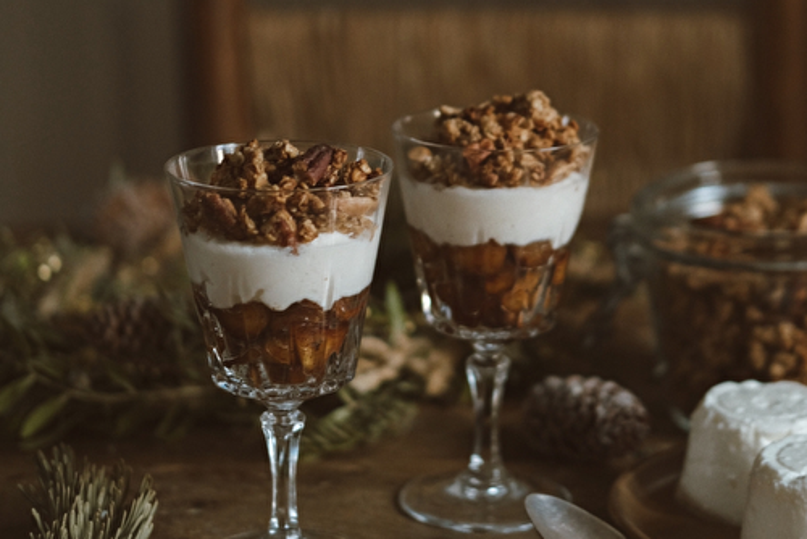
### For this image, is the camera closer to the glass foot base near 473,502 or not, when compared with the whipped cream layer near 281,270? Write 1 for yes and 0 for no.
0

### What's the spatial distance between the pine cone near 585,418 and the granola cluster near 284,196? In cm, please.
roughly 18.5cm

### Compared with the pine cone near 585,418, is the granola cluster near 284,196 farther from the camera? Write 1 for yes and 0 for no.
0

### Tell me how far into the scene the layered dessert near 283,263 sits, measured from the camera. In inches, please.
Its depth is about 20.4in.

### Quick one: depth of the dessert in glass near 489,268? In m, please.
About 0.583m from the camera.

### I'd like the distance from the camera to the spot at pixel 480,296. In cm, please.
About 58.9cm.

